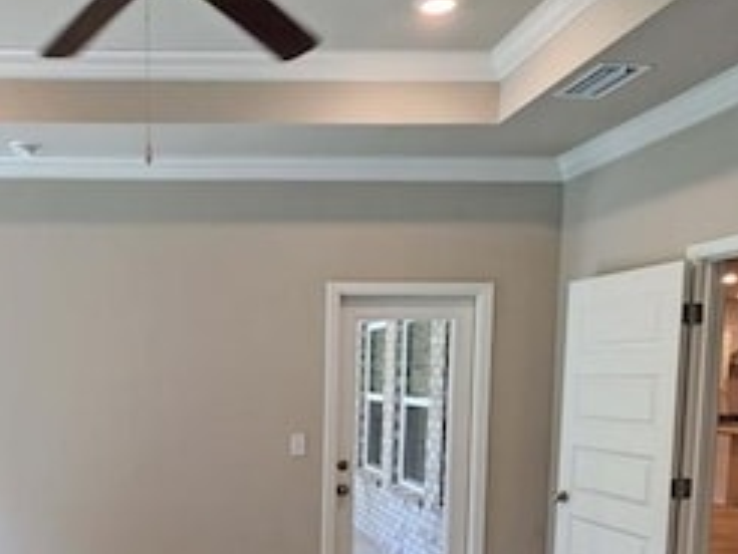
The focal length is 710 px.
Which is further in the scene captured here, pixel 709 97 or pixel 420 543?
pixel 420 543

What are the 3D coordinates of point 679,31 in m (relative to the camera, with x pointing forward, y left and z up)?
(2.91, -0.94, 0.78)

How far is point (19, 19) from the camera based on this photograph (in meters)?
2.73

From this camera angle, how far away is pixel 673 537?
3465 mm

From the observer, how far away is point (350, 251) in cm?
416

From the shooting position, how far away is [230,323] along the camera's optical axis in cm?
393

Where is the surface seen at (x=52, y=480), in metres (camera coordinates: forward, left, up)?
(3.56, 1.74, -1.12)

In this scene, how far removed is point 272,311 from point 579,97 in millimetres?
1711

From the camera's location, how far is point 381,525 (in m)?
4.27

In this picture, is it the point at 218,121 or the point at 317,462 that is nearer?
the point at 218,121

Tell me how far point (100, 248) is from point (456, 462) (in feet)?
7.73

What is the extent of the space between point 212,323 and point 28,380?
1.08 metres

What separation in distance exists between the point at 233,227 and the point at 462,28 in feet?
4.77

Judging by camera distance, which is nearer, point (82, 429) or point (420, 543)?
point (82, 429)

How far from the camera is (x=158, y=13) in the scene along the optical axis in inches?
110

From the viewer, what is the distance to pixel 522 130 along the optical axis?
3851 mm

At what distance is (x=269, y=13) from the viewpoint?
79.7 inches

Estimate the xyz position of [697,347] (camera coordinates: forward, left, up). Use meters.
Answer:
(3.57, -1.31, -0.34)

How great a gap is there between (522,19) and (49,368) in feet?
8.99

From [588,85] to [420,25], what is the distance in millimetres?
708

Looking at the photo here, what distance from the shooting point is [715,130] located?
3.55 m
